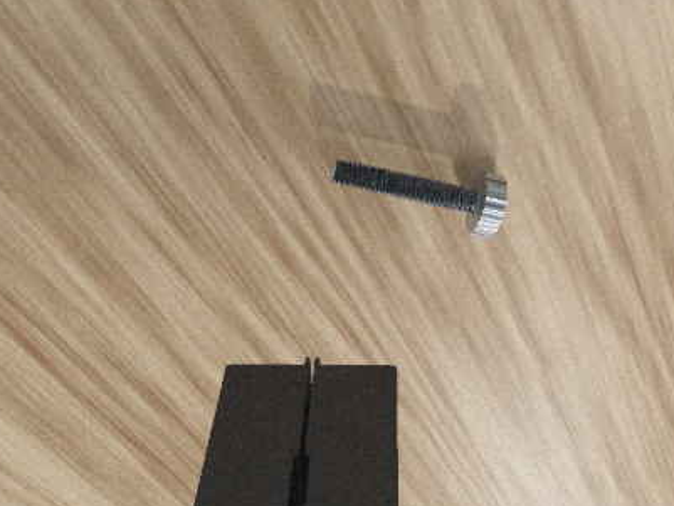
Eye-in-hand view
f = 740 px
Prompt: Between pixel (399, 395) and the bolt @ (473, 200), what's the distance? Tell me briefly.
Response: distance from pixel (399, 395) to the bolt @ (473, 200) is roughly 77 mm

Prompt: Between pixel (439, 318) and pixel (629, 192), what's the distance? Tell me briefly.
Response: distance from pixel (439, 318) to pixel (629, 192) is roughly 59 mm

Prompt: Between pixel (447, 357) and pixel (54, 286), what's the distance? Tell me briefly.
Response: distance from pixel (447, 357) to pixel (54, 286) is roughly 105 mm

